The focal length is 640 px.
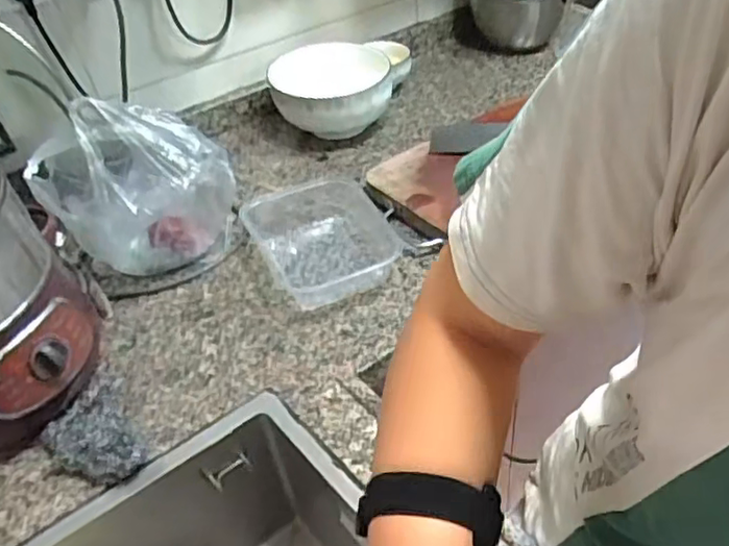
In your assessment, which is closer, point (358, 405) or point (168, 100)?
point (358, 405)

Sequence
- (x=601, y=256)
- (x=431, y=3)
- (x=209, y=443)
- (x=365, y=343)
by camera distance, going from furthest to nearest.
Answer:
1. (x=431, y=3)
2. (x=365, y=343)
3. (x=209, y=443)
4. (x=601, y=256)

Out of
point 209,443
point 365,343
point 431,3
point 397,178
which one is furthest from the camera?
point 431,3

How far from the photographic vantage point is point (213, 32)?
1079 mm

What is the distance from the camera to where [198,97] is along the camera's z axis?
3.665 feet

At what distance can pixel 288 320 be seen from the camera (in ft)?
2.544

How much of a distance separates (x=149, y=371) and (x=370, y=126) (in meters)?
0.565

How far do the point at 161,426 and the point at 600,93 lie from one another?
1.883ft

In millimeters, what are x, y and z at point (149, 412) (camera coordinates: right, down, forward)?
(-220, 148, 696)

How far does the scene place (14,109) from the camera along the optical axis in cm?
92.5

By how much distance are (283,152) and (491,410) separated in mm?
804

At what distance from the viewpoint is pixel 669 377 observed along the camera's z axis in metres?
0.257

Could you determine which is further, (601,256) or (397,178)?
(397,178)

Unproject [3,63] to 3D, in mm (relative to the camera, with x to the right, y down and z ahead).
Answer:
(-446, -260, 905)

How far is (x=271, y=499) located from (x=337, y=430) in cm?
22.1

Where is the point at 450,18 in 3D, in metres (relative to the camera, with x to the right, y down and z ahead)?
(0.179, -0.511, 1.326)

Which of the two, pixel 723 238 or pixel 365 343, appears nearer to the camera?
pixel 723 238

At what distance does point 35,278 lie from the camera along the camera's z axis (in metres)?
0.697

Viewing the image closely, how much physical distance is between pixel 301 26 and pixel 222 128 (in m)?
0.225

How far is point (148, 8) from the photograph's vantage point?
3.313ft

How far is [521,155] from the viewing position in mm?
287

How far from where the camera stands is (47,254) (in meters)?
0.721

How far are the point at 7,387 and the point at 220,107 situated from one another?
25.42 inches
